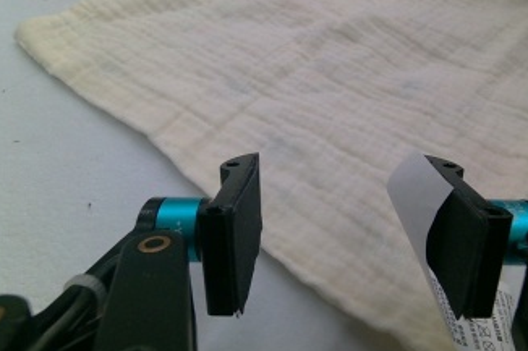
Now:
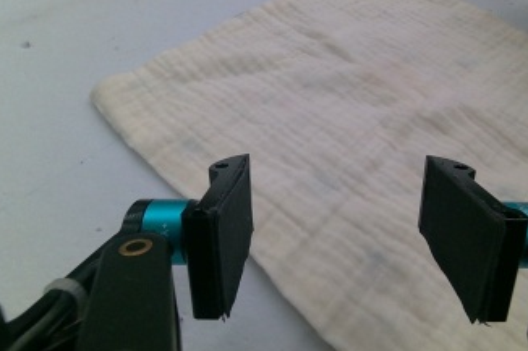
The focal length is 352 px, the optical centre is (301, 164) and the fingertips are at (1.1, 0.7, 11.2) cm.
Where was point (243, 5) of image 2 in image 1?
out of view
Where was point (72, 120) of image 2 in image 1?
out of view
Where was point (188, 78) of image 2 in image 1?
[112, 17]
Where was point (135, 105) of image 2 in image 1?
[58, 40]
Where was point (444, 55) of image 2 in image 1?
out of view
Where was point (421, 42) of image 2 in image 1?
out of view
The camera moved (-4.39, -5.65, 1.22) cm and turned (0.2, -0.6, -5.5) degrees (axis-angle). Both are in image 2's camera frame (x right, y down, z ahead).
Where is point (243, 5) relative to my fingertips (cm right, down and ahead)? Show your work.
Match in image 1: out of view, so can't triangulate
Depth by eye ≈ 28.5 cm
Right of the camera = (x − centre x) × depth ÷ focal length = (243 − 301) × 28.5 ÷ 352 = -4.7 cm
Down from the camera = (y − centre y) × depth ÷ focal length = (5 − 164) × 28.5 ÷ 352 = -12.9 cm
Offset = (right, down, depth) − fingertips = (-4.7, -12.9, 28.5) − (1.1, 0.7, 11.2) = (-5.8, -13.6, 17.3) cm
Between the fingers? no
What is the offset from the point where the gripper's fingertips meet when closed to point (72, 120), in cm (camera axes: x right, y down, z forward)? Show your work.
Match in image 1: out of view, so can't triangulate
Depth by eye ≈ 19.8 cm
Right of the camera = (x − centre x) × depth ÷ focal length = (72 − 301) × 19.8 ÷ 352 = -12.9 cm
Down from the camera = (y − centre y) × depth ÷ focal length = (120 − 164) × 19.8 ÷ 352 = -2.5 cm
Offset = (right, down, depth) − fingertips = (-12.9, -2.5, 19.8) − (1.1, 0.7, 11.2) = (-14.0, -3.2, 8.6) cm
Between the fingers? no
